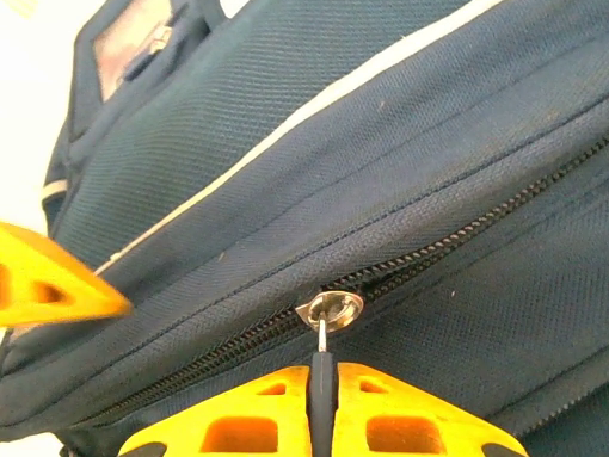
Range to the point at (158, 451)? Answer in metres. 0.063 m
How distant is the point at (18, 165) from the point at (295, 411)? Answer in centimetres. 51.9 cm
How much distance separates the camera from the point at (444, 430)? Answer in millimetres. 67 mm
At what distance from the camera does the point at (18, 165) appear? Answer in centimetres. 49.1 cm
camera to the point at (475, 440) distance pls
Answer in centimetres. 6.4 cm
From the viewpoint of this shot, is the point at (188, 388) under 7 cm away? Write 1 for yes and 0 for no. 0
